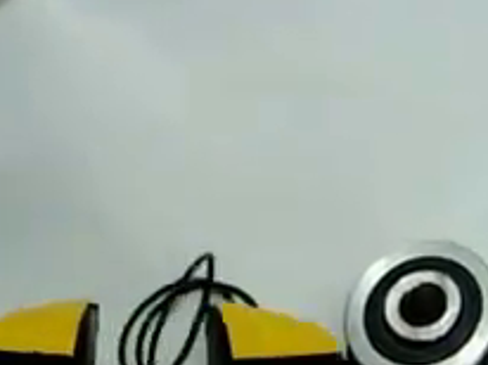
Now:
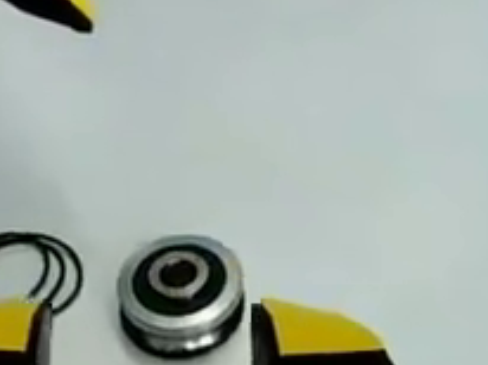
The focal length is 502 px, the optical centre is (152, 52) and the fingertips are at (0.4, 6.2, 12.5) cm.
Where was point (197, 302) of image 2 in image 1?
[449, 344]
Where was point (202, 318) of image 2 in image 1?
[458, 359]
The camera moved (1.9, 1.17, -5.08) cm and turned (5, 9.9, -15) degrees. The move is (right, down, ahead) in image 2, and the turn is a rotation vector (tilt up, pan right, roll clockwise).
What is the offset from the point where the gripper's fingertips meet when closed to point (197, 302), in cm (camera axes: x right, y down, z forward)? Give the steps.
Same point in image 1: (449, 344)
Lens distortion: too large to triangulate
Depth ≈ 14.3 cm
Right of the camera ≈ 1.4 cm
Down from the camera ≈ 7.8 cm
From the fingertips = (right, down, depth) − fingertips = (1.4, 7.8, 14.3) − (0.4, 6.2, 12.5) = (1.0, 1.6, 1.8) cm
Between the fingers? no
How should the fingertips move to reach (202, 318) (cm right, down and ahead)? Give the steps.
Same point in image 1: (458, 359)
Lens distortion: too large to triangulate
Depth ≈ 13.8 cm
Right of the camera ≈ 1.5 cm
Down from the camera ≈ 8.2 cm
From the fingertips = (right, down, depth) − fingertips = (1.5, 8.2, 13.8) − (0.4, 6.2, 12.5) = (1.1, 2.0, 1.3) cm
Between the fingers? no
